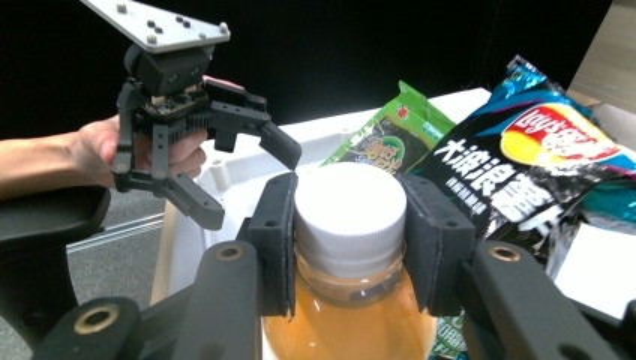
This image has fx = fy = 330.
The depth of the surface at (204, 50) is 9.5 inches.
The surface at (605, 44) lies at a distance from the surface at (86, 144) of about 67.3 inches.
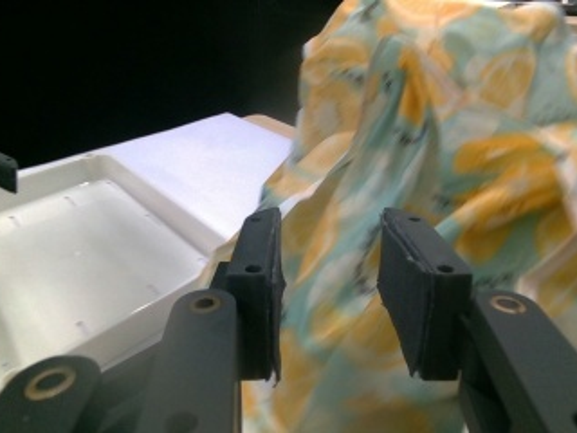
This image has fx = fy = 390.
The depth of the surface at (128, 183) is 19.7 inches.
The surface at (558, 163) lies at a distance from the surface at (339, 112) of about 4.5 inches.
